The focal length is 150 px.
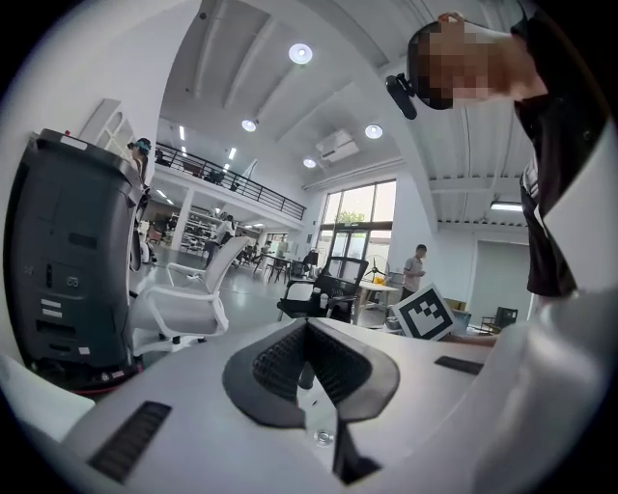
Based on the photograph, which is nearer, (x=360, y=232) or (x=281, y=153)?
(x=360, y=232)

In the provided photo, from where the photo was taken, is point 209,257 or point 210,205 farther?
point 210,205

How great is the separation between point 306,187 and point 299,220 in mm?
1643

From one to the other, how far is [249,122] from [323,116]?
2424 millimetres

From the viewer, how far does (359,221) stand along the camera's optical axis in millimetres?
5165

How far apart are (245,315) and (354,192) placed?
568.9cm

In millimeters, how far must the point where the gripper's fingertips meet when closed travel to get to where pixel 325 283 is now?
1361

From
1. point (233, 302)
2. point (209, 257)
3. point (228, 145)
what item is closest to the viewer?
point (233, 302)

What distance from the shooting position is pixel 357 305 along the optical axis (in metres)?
1.243

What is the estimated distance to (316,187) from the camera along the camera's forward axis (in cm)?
668.5

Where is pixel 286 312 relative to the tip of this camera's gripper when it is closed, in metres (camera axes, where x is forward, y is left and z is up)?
(0.974, 0.176, -0.455)

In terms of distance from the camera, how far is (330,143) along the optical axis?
175.82 inches

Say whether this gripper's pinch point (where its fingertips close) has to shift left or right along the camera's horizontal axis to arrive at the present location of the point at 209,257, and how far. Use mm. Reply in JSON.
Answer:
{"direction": "left", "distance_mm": 2655}

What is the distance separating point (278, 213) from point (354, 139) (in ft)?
13.483

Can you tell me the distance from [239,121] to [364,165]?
485.3 cm

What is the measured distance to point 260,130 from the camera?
473.9 centimetres

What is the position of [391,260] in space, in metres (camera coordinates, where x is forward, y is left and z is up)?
(3.903, -2.438, -0.363)

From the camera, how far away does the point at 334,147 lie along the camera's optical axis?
14.490ft

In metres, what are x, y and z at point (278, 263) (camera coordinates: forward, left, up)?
(4.369, 0.886, -0.497)

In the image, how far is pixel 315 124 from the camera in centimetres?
416.2

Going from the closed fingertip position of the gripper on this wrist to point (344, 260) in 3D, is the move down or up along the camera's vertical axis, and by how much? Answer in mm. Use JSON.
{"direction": "down", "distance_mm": 73}

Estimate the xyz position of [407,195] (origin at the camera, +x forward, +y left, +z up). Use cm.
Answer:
(382.5, -303.3, 160.1)

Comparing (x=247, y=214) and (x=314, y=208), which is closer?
(x=247, y=214)

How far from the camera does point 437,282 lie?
9.479 ft

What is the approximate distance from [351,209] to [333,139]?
8.808 ft

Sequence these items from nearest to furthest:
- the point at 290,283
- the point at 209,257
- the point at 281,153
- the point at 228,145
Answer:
the point at 290,283, the point at 209,257, the point at 228,145, the point at 281,153

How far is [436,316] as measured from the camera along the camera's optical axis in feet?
0.415
